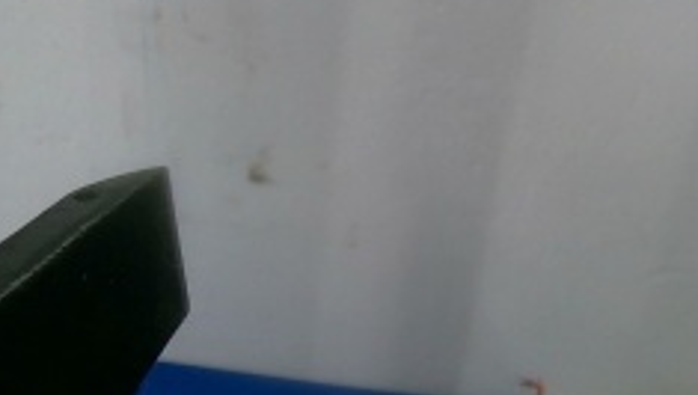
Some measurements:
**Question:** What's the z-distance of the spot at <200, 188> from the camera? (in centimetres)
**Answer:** 24.8 centimetres

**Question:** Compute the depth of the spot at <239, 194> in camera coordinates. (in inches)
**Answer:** 9.7 inches

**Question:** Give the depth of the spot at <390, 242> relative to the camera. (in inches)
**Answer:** 9.5 inches

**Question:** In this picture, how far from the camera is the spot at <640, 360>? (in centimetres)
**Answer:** 24.1 centimetres

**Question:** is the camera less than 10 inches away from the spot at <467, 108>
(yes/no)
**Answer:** Yes

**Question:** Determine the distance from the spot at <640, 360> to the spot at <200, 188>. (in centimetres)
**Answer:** 18.0 centimetres

